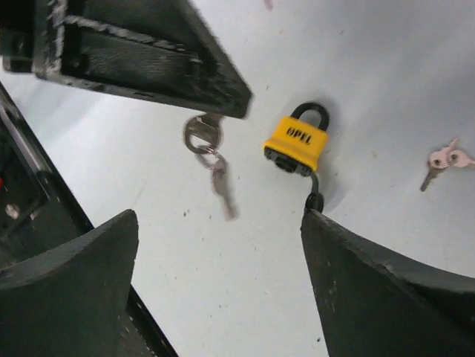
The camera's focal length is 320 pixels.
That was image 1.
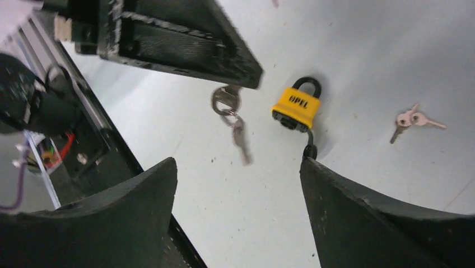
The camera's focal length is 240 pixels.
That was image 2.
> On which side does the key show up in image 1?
right
